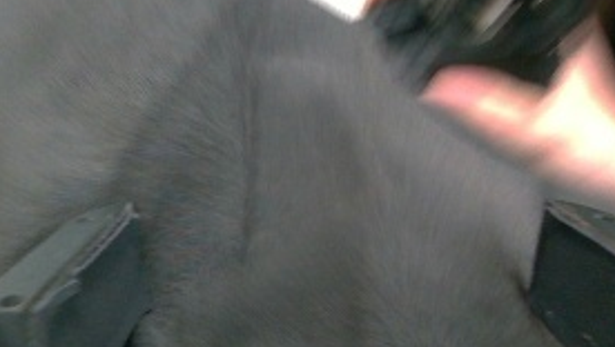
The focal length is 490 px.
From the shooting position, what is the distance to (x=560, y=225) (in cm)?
8.9

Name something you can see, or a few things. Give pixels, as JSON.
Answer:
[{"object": "garment", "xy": [297, 263]}]

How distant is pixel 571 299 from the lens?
8.7cm

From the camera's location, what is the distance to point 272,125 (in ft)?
0.471

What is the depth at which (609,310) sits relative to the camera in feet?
0.257

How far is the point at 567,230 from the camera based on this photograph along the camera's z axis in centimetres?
8.8

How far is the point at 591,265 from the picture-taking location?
0.082 m

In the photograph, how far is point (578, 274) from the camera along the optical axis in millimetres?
85

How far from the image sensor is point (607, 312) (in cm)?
7.9
